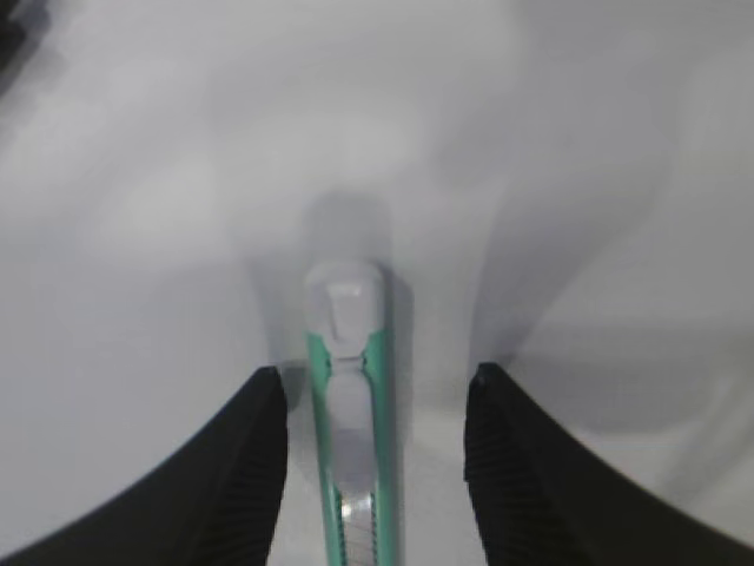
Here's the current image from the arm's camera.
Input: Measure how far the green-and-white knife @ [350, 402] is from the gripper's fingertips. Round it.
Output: 0.01 m
